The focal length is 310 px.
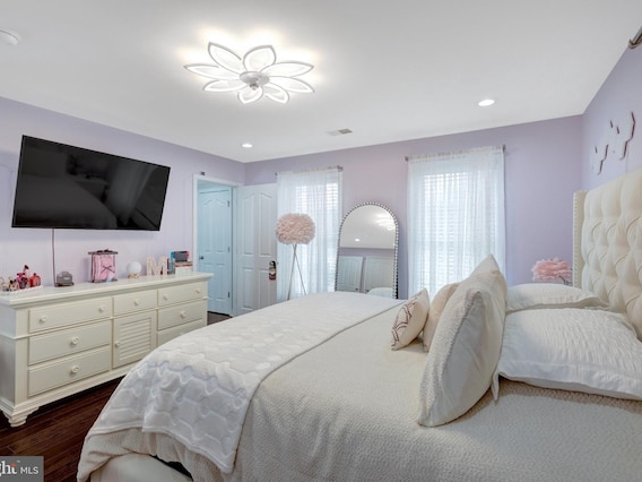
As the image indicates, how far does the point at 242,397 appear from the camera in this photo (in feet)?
3.98

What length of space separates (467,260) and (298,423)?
279cm

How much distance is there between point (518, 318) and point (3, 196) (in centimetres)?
373

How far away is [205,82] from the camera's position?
7.69 feet

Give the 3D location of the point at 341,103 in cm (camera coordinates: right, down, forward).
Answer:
(18, -118, 271)

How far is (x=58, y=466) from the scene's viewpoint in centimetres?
184

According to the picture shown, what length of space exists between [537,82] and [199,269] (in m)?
5.07

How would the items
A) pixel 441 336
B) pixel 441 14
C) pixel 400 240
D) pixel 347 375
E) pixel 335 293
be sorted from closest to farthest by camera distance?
pixel 441 336 → pixel 347 375 → pixel 441 14 → pixel 335 293 → pixel 400 240

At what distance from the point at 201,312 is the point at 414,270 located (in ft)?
8.20

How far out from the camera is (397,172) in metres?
3.80

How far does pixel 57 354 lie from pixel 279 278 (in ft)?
8.59

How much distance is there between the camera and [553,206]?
302 cm

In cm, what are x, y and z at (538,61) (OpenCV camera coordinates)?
(142, -116, 202)

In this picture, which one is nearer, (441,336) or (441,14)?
(441,336)

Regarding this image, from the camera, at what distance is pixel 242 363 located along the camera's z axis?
137 cm

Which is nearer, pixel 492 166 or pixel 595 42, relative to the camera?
pixel 595 42

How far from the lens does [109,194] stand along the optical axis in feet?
10.3

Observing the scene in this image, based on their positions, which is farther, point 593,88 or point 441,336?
point 593,88

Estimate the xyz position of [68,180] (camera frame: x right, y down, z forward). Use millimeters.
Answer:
(-2208, -529, 2804)

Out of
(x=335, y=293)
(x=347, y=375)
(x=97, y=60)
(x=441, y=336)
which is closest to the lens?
(x=441, y=336)

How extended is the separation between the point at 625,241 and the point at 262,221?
13.5 ft

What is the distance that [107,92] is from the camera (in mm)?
2508

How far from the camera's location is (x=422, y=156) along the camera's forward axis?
3.56 meters
